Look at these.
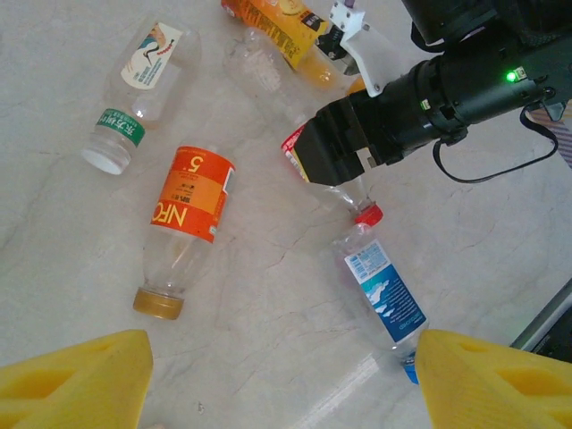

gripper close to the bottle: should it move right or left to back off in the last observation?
Right.
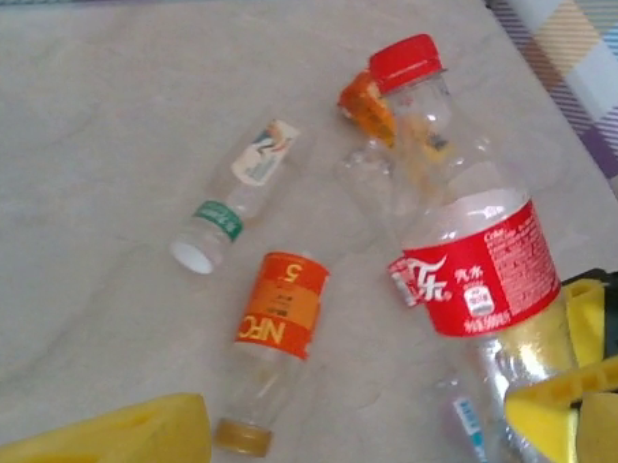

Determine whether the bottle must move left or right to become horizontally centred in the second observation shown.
Left.
